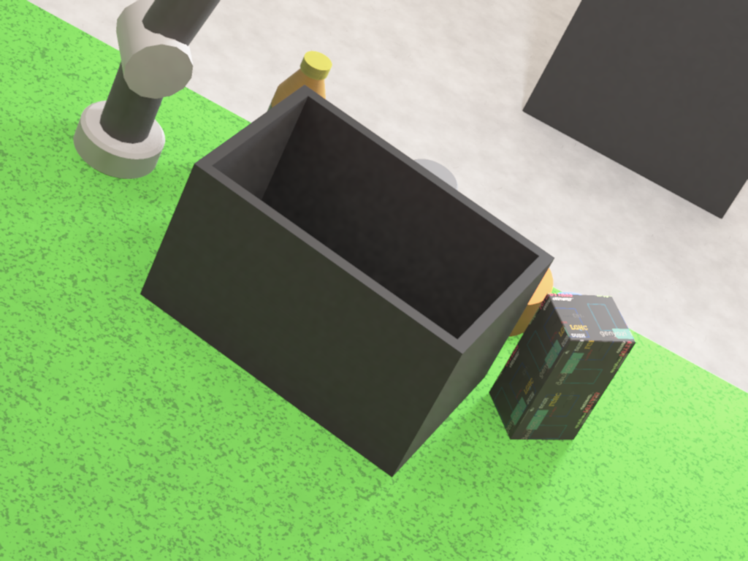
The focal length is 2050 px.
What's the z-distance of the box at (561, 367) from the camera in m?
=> 1.94 meters.
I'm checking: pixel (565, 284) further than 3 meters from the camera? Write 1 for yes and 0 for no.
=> 1
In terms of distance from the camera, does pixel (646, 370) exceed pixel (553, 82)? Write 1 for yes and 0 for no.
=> 0
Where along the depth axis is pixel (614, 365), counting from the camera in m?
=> 1.97 meters.
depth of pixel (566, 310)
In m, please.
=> 1.95 meters.
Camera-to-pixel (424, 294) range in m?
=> 2.04 meters.
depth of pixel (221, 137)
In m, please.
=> 2.18 meters.
